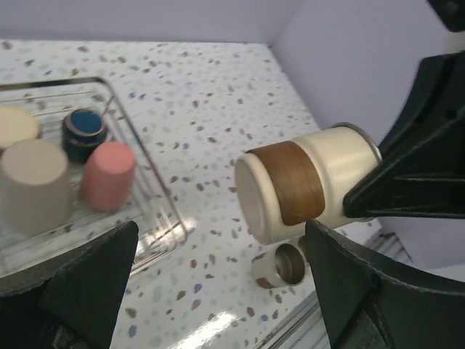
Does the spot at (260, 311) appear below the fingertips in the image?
yes
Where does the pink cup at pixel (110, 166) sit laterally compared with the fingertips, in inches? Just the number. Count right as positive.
-6.3
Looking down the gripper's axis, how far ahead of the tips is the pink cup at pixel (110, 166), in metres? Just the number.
0.181
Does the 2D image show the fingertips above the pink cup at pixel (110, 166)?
no
